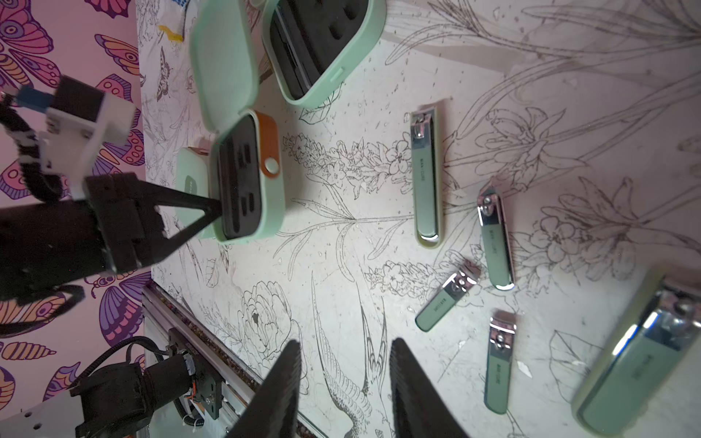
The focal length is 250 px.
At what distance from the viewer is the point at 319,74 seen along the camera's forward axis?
0.21 meters

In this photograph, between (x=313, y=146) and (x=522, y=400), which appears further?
(x=313, y=146)

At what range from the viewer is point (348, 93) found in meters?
0.21

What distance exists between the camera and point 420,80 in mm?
170

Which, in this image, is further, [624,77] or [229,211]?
[229,211]

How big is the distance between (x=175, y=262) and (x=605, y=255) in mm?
584

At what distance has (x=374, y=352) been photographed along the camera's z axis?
0.21 meters

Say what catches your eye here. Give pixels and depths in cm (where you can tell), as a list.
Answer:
- orange band (269, 139)
- open case (265, 212): 20.4 cm
- table (341, 265): 22.3 cm
- black tray (236, 181): 23.7 cm

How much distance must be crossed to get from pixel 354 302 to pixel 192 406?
0.42 metres

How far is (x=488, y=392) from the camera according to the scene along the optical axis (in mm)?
151

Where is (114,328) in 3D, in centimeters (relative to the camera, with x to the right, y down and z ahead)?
(-56.4, 26.3, 60.2)

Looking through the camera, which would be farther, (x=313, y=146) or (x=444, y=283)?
(x=313, y=146)

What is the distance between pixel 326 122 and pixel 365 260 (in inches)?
4.71

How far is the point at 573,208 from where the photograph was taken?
0.13m

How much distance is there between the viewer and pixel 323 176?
22.9 centimetres

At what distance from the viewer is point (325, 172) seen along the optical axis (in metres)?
0.23

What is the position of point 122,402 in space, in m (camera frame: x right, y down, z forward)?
(-0.319, 0.252, 0.352)

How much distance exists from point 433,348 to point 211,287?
0.35 meters
